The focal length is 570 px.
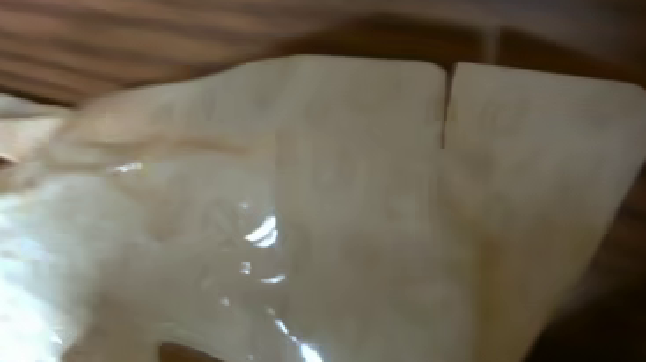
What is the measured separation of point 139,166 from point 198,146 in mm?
12

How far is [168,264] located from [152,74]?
3.4 cm

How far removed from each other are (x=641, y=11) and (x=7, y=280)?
0.381ft

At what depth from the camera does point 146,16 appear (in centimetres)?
9.7

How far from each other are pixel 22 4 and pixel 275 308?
78 millimetres

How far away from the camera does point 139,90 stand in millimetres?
100

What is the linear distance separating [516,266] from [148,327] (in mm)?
64

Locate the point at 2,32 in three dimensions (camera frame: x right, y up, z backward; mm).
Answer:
(-66, 31, -114)

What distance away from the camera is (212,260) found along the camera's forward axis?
0.093 metres

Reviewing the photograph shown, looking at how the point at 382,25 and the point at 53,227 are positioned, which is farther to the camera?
the point at 53,227

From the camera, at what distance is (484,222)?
0.263 ft

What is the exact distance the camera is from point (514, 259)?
0.081m

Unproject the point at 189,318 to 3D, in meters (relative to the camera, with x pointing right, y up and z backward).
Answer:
(-0.024, -0.024, -0.098)

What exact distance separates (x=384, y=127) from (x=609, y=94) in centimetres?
2.7

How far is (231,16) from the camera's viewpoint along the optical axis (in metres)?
0.090

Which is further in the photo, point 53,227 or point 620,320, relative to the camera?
point 53,227

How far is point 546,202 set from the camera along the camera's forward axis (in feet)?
0.256

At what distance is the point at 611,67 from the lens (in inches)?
2.80

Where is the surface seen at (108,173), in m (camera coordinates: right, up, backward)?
(-0.038, 0.001, -0.097)

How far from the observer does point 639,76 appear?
0.070 metres

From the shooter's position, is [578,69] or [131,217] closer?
[578,69]
